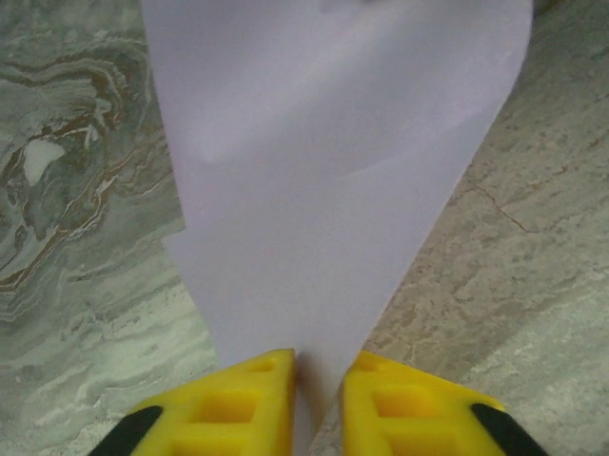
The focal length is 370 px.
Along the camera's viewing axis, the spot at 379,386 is 7.0 cm out.
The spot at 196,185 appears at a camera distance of 13.5 cm.
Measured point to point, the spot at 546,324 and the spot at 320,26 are 11.5 cm apart.
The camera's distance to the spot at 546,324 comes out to 10.1 cm.
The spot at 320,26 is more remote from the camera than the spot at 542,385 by 2.6 cm.
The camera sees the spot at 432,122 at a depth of 11.4 cm.
